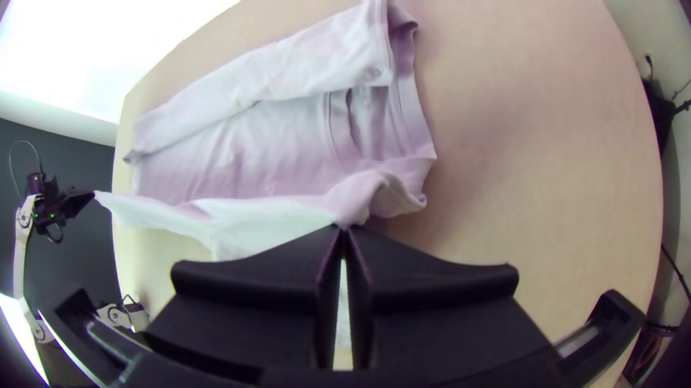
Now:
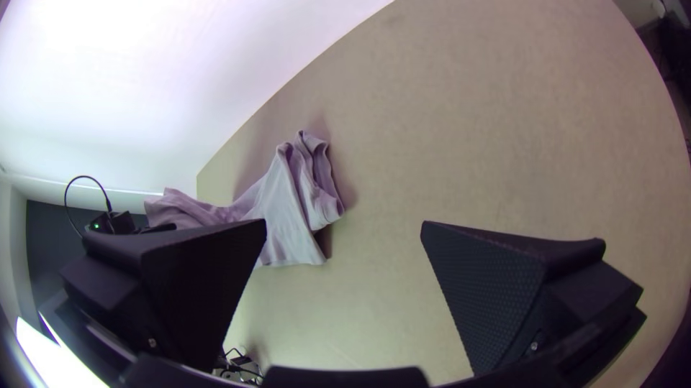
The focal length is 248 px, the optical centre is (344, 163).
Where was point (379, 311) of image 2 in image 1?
hidden
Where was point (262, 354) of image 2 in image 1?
[152, 303]
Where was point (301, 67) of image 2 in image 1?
out of view
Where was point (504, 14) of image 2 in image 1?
out of view
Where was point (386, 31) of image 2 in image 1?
out of view
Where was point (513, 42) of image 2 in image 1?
out of view
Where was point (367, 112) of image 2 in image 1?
hidden
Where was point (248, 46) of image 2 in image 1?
out of view
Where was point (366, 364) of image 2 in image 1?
hidden
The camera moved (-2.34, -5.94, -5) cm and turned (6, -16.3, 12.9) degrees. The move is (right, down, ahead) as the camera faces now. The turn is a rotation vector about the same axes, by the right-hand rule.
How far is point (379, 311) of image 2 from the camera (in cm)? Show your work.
Same point in image 1: hidden, so can't triangulate
Depth by eye: about 28.6 cm
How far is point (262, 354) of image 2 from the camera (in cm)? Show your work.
Same point in image 1: (152, 303)
Lens distortion: too large to triangulate
Depth by eye: about 47.3 cm
